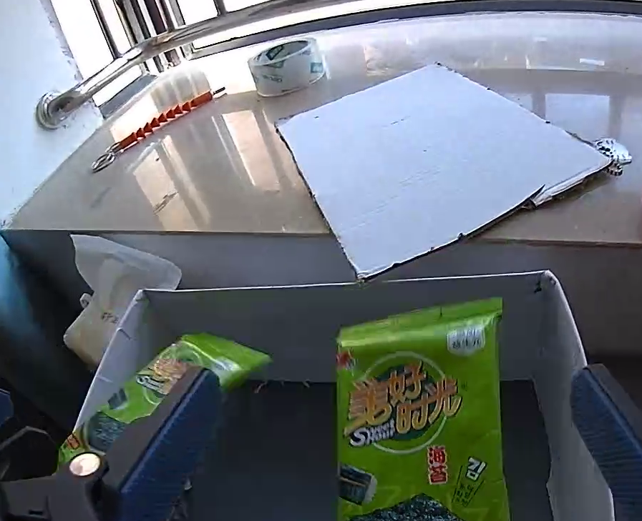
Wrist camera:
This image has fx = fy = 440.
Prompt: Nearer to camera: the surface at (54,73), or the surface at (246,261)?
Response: surface at (246,261)

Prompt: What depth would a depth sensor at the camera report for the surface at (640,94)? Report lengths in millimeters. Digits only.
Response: 323

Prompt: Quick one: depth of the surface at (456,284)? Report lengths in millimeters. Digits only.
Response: 237

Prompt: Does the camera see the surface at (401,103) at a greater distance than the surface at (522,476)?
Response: Yes.

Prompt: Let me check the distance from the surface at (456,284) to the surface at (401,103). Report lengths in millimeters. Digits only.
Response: 243

